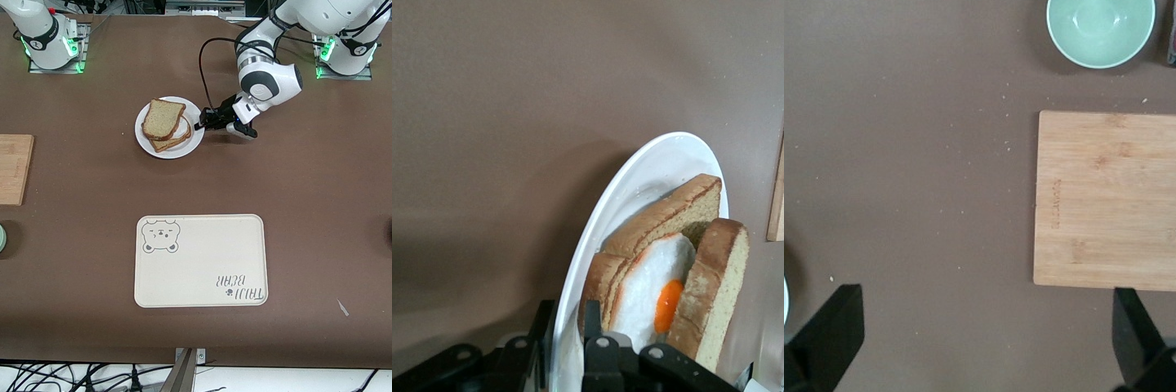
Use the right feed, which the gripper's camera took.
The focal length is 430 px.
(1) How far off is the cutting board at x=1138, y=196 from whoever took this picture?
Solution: 54.6 cm
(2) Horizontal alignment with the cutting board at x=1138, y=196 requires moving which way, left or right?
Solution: right
